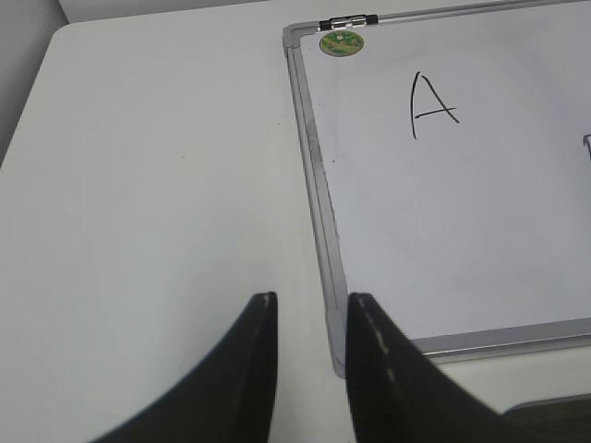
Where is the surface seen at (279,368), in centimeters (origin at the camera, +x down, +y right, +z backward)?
(12.4, -1.2, -34.7)

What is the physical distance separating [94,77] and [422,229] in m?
0.451

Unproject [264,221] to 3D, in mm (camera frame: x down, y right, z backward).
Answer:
(14, -30, -431)

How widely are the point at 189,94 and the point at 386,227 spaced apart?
296 millimetres

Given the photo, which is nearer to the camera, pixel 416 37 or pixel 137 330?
pixel 137 330

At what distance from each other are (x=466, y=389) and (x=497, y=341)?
45 millimetres

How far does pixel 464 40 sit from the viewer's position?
581mm

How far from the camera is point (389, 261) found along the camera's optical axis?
0.394m

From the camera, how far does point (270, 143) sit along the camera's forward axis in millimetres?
495

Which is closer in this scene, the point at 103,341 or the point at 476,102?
the point at 103,341

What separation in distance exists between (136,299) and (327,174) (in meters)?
0.214

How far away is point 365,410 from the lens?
92 mm

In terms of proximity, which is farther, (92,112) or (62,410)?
(92,112)

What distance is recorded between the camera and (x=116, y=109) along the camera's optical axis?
1.790 ft

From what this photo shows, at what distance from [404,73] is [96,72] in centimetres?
39.1

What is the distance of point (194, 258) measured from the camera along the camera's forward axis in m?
0.411

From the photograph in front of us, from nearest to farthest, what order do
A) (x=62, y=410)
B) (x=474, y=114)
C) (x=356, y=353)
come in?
(x=356, y=353) < (x=62, y=410) < (x=474, y=114)

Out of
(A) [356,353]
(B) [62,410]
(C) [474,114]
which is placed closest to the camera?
(A) [356,353]

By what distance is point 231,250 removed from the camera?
414mm

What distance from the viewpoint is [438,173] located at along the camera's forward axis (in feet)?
1.479

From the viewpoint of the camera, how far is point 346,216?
427 mm

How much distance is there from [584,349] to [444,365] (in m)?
0.106

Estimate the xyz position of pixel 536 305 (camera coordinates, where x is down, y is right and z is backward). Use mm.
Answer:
(79, 191, -363)
